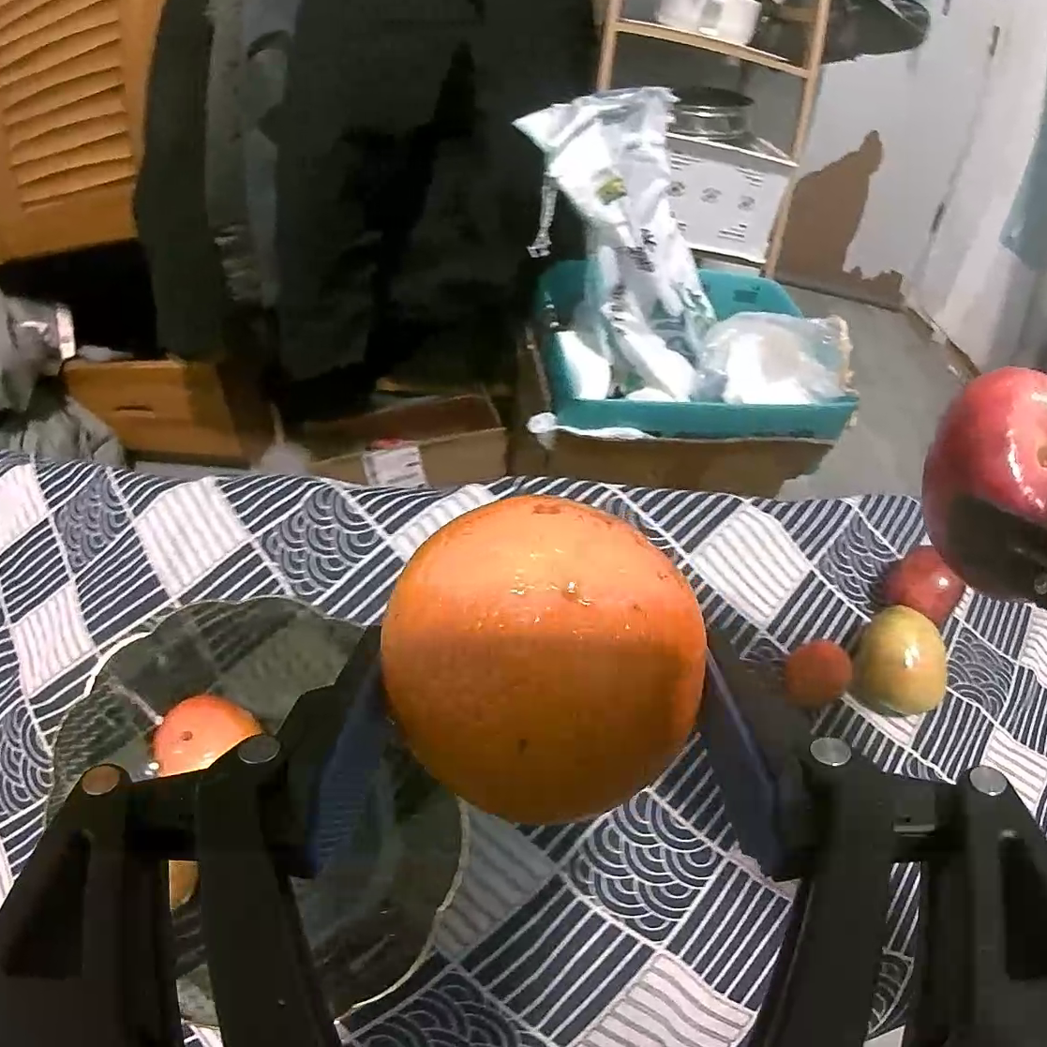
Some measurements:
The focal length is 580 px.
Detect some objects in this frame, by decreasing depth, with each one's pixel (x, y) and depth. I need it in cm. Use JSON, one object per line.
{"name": "cardboard box", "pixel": [458, 440], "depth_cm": 76.4}
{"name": "teal plastic bin", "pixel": [560, 291], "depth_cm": 66.8}
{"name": "cardboard box", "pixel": [758, 466], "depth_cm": 63.7}
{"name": "white plastic bag", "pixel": [747, 357], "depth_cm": 60.9}
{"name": "white plastic bag", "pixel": [647, 308], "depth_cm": 59.2}

